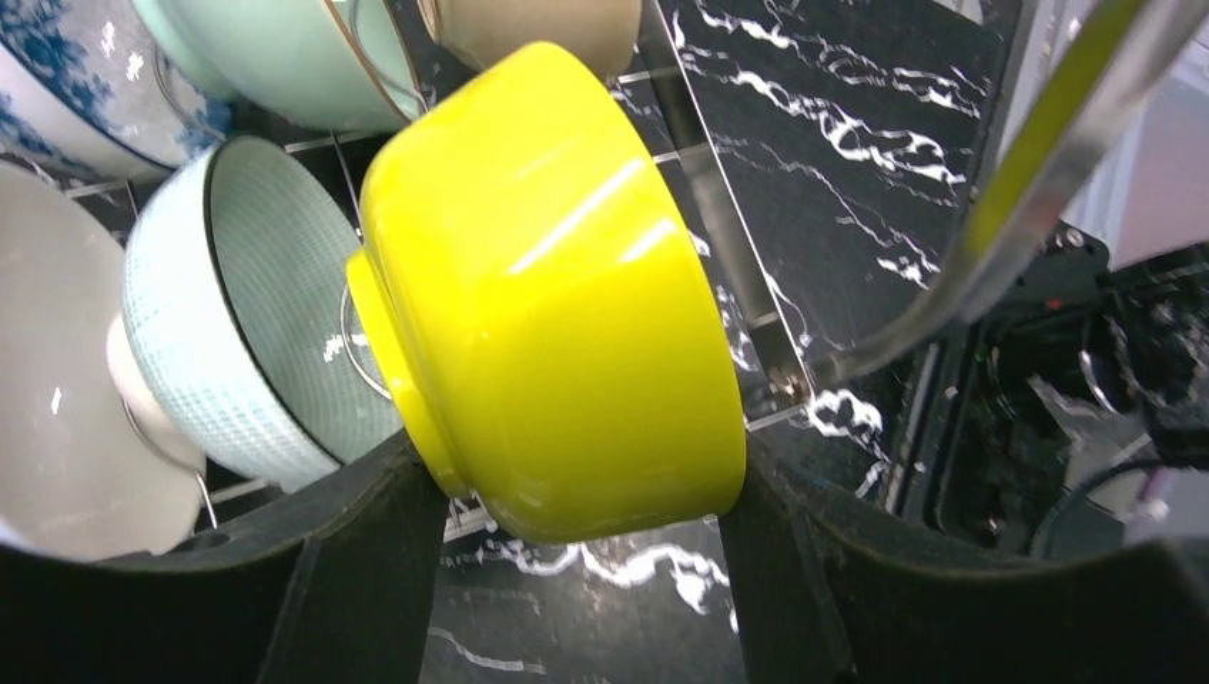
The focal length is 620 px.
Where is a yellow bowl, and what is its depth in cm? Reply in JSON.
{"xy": [535, 299], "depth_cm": 9.3}
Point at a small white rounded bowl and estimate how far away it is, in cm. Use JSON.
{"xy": [99, 502], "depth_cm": 18.9}
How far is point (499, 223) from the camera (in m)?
0.095
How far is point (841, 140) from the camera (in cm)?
34.8
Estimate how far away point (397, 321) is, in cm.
10.7
